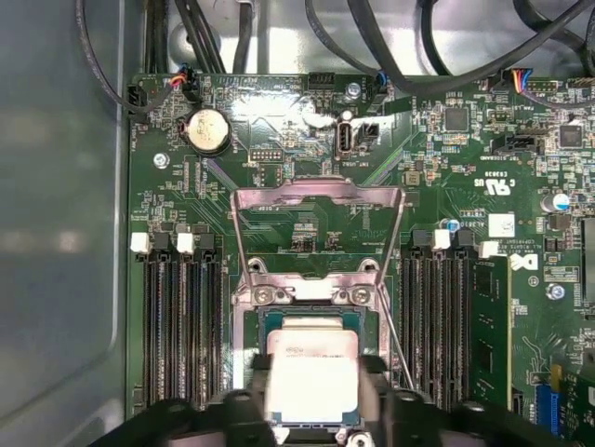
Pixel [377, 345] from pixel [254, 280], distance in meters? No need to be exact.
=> ~0.07 m
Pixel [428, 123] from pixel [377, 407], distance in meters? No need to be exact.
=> ~0.13 m
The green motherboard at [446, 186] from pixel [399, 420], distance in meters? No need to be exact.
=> ~0.12 m
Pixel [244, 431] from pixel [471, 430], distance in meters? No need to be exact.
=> ~0.06 m
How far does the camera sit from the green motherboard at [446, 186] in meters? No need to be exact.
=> ~0.18 m
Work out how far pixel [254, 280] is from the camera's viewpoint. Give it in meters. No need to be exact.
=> ~0.18 m
